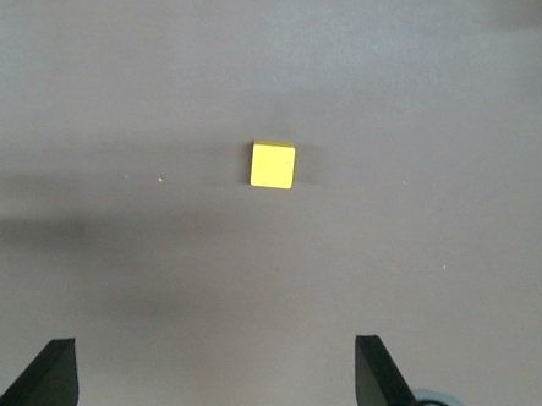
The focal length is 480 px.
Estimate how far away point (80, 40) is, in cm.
59.0
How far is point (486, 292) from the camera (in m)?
0.629
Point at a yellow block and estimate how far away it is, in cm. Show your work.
Pixel: (272, 165)
Opposite edges: (270, 187), (274, 143)
Apparent span = √((274 − 270)² + (187 − 143)²) = 44 px
Actual span ≈ 5.3 cm
Distance from the camera = focal length × actual span ÷ apparent span = 480 × 5.3 ÷ 44 = 57.8 cm
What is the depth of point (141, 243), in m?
0.640
